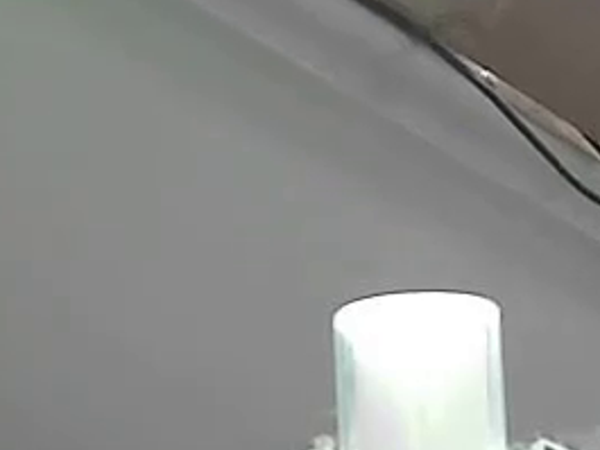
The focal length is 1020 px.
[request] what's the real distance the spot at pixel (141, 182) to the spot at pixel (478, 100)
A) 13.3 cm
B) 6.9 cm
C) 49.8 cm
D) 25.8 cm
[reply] A
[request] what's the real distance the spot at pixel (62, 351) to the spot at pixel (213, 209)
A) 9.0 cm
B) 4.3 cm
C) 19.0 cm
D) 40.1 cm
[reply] A
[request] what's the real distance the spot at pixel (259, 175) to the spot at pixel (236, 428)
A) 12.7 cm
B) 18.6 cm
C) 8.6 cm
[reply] A
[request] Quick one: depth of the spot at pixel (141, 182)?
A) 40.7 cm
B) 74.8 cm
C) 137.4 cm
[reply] A
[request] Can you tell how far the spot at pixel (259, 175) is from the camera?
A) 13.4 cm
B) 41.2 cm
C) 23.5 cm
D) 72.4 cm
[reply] B
